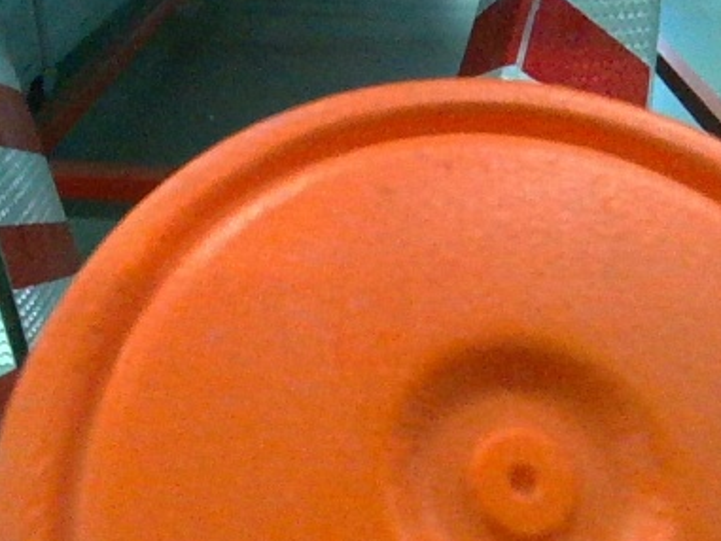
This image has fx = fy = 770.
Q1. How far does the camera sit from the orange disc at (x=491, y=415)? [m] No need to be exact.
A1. Close to 0.07m.

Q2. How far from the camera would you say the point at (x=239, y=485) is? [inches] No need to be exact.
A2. It's 3in away.

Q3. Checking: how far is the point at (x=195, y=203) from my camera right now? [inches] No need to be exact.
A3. Looks like 3in.

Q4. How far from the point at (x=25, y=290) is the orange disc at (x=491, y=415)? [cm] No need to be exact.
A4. That's roughly 66cm.

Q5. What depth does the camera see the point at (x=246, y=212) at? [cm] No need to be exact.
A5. Depth: 7cm.

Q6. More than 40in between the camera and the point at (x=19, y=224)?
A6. Nope

